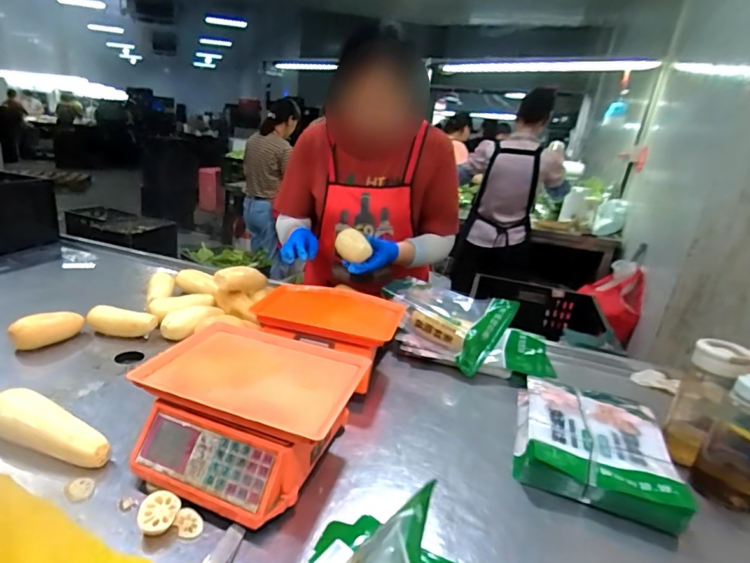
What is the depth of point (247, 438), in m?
0.634
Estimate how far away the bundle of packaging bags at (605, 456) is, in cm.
76.8
